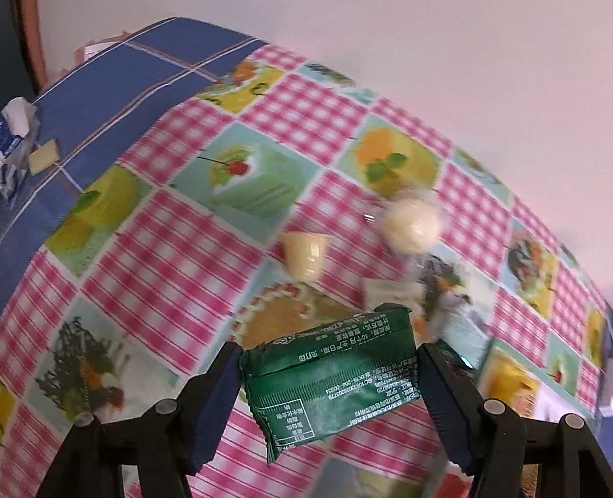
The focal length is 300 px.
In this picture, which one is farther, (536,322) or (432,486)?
(536,322)

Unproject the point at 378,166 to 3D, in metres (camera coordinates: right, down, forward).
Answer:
(0.083, -0.097, 0.335)

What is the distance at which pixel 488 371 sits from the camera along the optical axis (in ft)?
0.766

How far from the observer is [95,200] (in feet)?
0.784

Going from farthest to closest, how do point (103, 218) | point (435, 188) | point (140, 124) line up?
point (435, 188) → point (140, 124) → point (103, 218)

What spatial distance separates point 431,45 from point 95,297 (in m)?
0.464

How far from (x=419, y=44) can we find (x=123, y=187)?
388 mm

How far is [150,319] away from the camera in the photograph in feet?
0.697

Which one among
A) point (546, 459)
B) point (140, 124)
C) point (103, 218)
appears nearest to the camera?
point (546, 459)

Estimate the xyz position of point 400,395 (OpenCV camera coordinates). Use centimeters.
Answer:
(3.6, 5.7, 10.3)

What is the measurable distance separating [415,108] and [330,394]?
16.02 inches

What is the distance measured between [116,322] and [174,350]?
0.055 meters

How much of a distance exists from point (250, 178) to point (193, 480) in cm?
27.3

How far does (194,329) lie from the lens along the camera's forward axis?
0.219 metres

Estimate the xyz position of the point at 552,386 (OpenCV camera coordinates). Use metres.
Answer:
(0.299, 0.163, 0.246)

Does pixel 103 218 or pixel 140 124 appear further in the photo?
pixel 140 124

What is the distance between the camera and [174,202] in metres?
0.259

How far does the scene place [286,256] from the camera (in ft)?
0.791

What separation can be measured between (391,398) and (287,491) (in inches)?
6.25

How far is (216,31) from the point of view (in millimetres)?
407

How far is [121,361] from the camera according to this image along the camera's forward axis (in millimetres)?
192

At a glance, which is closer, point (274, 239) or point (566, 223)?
point (274, 239)

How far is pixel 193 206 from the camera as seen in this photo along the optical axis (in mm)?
262
